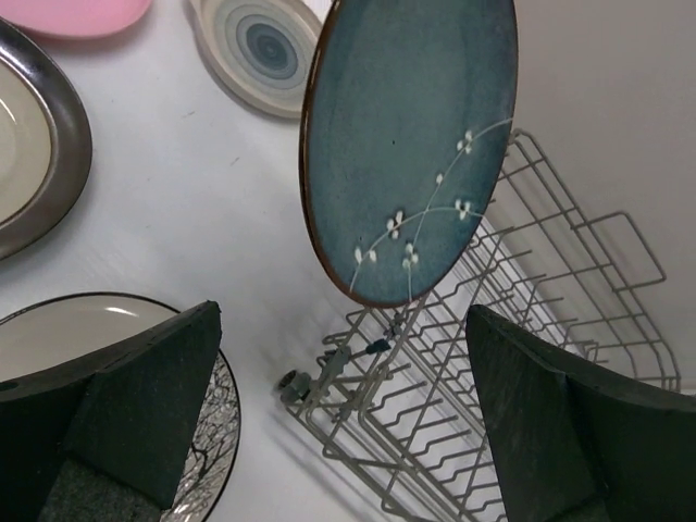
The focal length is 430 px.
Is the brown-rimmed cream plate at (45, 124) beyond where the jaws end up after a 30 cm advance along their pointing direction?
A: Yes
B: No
B

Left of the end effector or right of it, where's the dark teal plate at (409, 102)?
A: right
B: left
A

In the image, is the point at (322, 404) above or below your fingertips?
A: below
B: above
A

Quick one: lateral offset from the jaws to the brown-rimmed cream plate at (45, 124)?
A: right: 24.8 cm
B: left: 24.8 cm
B

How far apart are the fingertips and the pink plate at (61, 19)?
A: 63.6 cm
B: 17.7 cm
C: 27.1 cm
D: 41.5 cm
D

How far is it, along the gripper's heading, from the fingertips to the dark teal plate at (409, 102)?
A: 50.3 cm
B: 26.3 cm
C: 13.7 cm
C

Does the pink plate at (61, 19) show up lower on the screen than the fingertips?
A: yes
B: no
B

